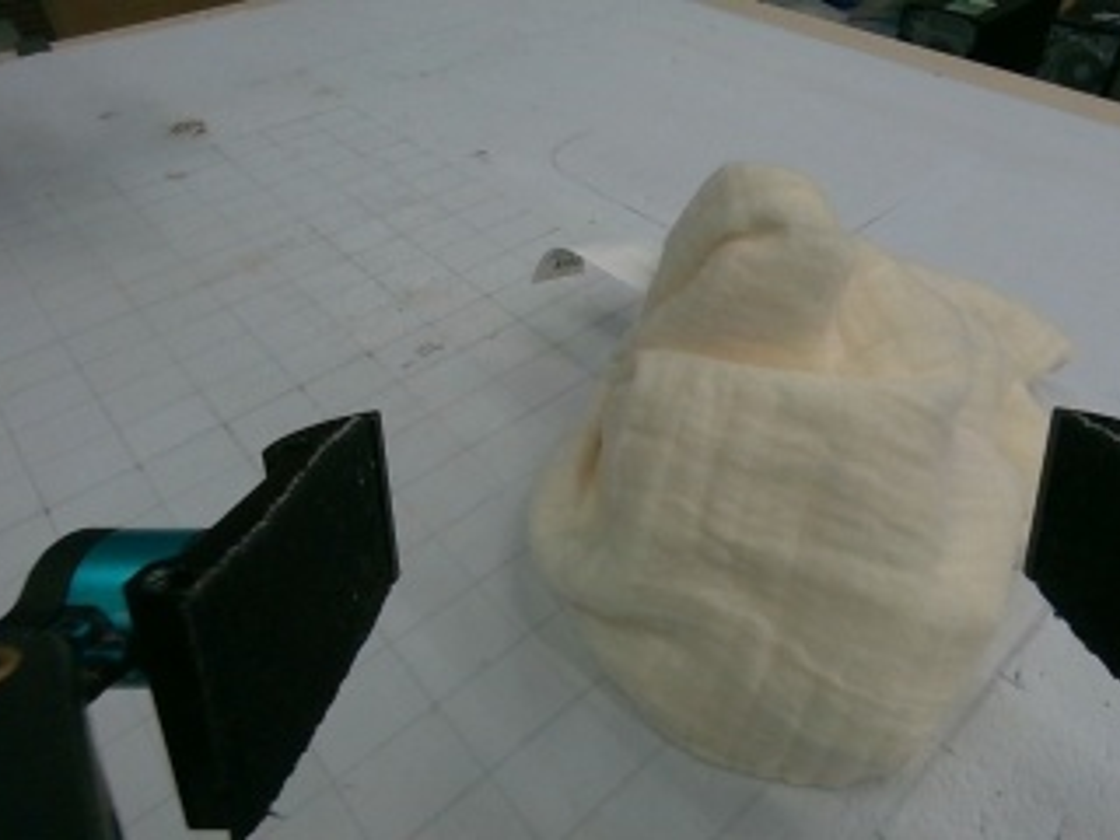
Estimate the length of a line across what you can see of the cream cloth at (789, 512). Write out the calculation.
Actual span: about 11.3 cm
Edge pixels: (673, 737), (917, 268)
Apparent span = sqrt((917 - 673)^2 + (737 - 268)^2) = 529 px
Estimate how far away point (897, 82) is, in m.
0.410
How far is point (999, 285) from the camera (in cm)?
27.4
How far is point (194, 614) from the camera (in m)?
0.060
